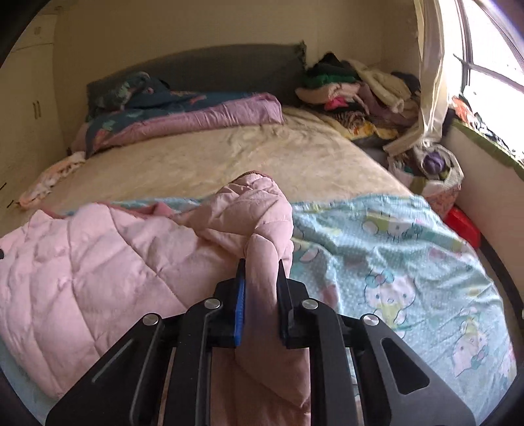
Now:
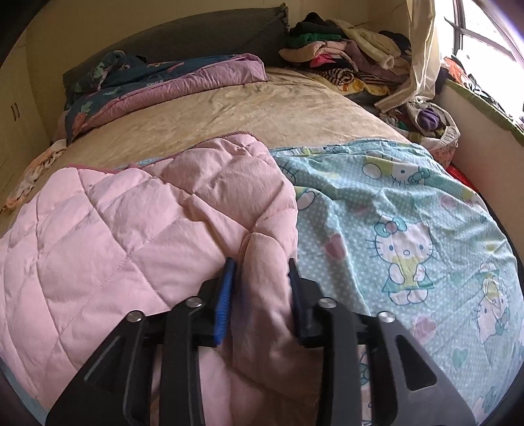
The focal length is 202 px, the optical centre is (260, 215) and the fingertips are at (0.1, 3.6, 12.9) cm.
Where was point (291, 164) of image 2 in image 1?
[301, 221]
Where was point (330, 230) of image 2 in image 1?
[328, 281]
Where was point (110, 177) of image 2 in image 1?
[142, 223]
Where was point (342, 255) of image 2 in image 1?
[335, 302]
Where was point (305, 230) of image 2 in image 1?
[307, 278]
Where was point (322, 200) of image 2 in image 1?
[324, 256]
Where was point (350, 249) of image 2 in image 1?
[342, 297]
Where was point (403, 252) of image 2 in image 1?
[388, 300]
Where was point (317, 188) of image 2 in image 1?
[321, 244]
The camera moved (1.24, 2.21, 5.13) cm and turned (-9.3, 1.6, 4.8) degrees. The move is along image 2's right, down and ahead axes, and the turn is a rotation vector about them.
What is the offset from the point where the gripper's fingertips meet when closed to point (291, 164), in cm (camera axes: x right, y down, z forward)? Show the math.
In image 1: (301, 221)
Lens distortion: too large to triangulate
Depth: about 26.1 cm
Right of the camera = (x - centre x) * depth / focal length = (291 - 260) * 26.1 / 202 = 4.0 cm
Down from the camera = (y - centre y) * depth / focal length = (164 - 215) * 26.1 / 202 = -6.6 cm
Offset = (right, down, depth) - fingertips = (4.0, -6.6, 26.1) - (0.1, 3.6, 12.9) = (3.9, -10.2, 13.2) cm
Would the fingertips close on that exact spot? no
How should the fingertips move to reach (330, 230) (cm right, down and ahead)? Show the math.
In image 1: (328, 281)
Lens distortion: too large to triangulate
Depth: about 19.9 cm
Right of the camera: about 7.2 cm
Down from the camera: about 1.6 cm
Offset = (right, down, depth) - fingertips = (7.2, 1.6, 19.9) - (0.1, 3.6, 12.9) = (7.1, -2.0, 7.0) cm
Would the fingertips close on that exact spot? no
